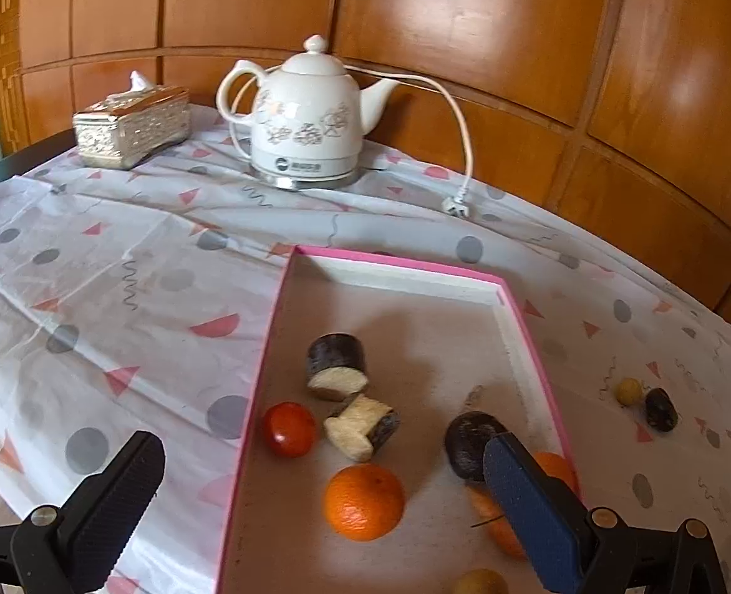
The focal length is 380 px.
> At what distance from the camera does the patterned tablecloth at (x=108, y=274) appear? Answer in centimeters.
around 28.2cm
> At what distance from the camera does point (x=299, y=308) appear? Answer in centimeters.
around 28.5cm
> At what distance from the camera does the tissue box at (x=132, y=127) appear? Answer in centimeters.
around 43.6cm
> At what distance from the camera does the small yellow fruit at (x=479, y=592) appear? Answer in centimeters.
around 13.3cm
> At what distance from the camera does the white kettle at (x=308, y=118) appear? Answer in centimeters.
around 40.9cm
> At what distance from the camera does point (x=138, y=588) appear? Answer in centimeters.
around 12.8cm
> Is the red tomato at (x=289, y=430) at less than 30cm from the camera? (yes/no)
yes
